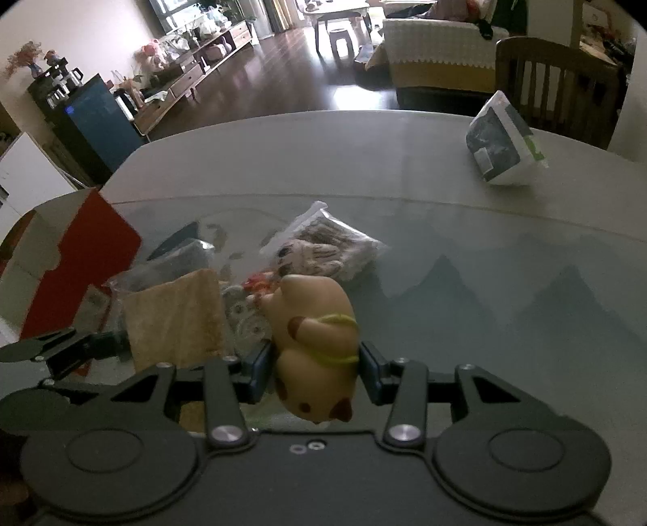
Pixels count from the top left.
closest to lens, the point at (x=189, y=327) or the point at (x=185, y=234) = the point at (x=189, y=327)
closest to lens, the point at (x=78, y=229) or the point at (x=295, y=139) = the point at (x=78, y=229)
the point at (x=83, y=117) range from camera = 1407 mm
the point at (x=292, y=282) distance from the point at (x=189, y=327) = 84 mm
the point at (x=292, y=282) depth from viewpoint = 132 mm
camera range to the point at (x=199, y=69) = 2414 mm
